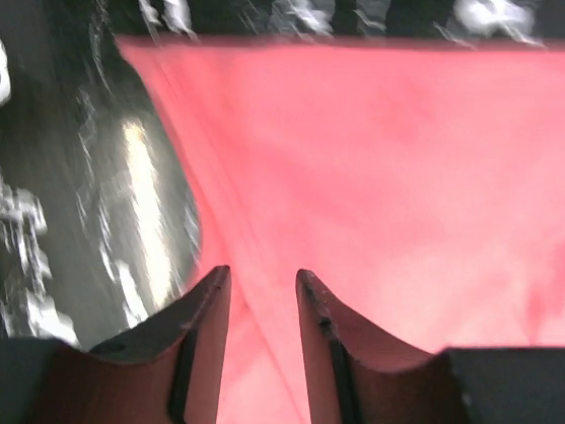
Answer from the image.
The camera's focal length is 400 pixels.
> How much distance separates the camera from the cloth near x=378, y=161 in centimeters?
Roughly 21.9 centimetres
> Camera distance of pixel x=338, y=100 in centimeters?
Roughly 20.4 centimetres
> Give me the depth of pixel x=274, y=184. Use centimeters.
Roughly 21.6 centimetres
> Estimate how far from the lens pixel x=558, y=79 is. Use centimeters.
Roughly 21.7 centimetres
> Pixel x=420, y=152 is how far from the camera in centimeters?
Roughly 22.0 centimetres
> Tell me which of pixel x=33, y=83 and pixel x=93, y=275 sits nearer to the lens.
Pixel x=33, y=83
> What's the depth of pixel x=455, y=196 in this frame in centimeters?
Roughly 23.4 centimetres
